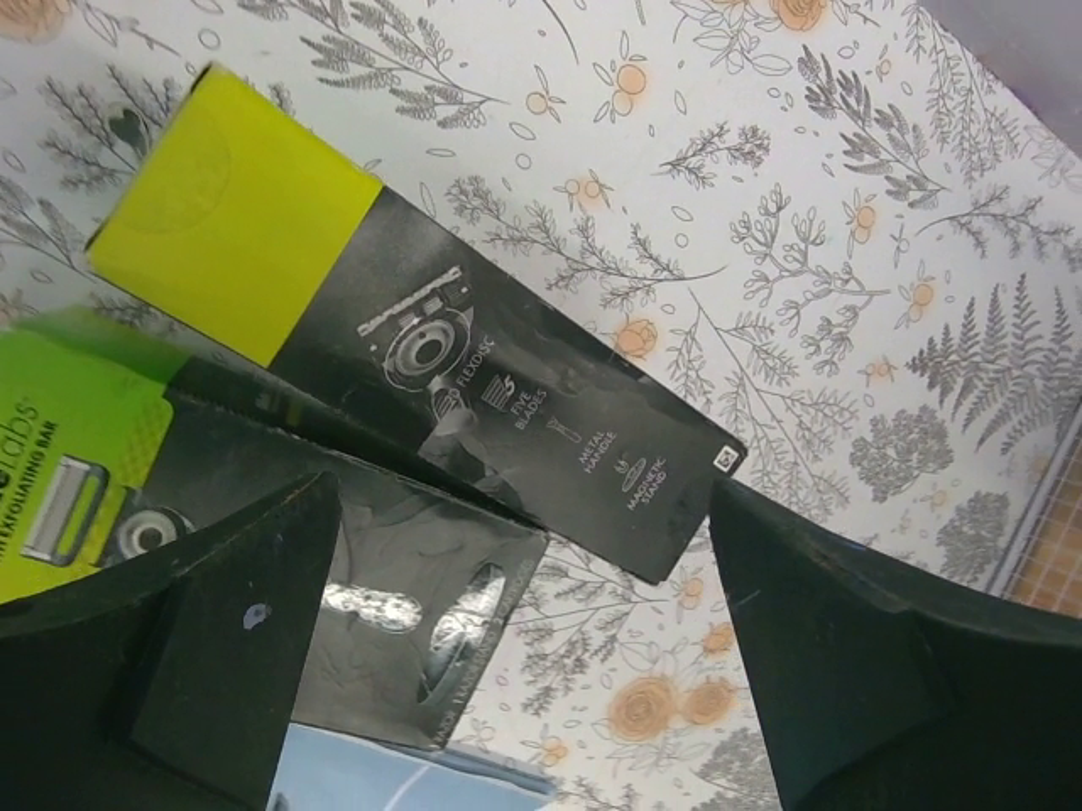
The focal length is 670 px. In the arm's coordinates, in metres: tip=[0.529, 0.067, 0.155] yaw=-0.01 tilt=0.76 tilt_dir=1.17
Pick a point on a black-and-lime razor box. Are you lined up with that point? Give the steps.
Black-and-lime razor box: at (249, 232)
Going straight down, the gripper lands at: (483, 457)
Gap right in the image ≈ -0.056 m
Gap up in the image ≈ 0.057 m
Image right, in the arm's axes = (cos(yaw), sin(yaw)) = (cos(-0.01), sin(-0.01)) = (1.000, -0.010)
Image up, in the arm's axes = (-sin(yaw), cos(yaw)) = (0.010, 1.000)
Move = gap right × image right + gap up × image up = -0.056 × (1.000, -0.010) + 0.057 × (0.010, 1.000) = (-0.055, 0.058) m
Goal = tip + move = (0.529, 0.067) + (-0.055, 0.058) = (0.474, 0.125) m
Length of the move = √((-0.055)² + 0.058²) = 0.080 m
Lined up (within 0.02 m)? 0.080 ≥ 0.02, so no
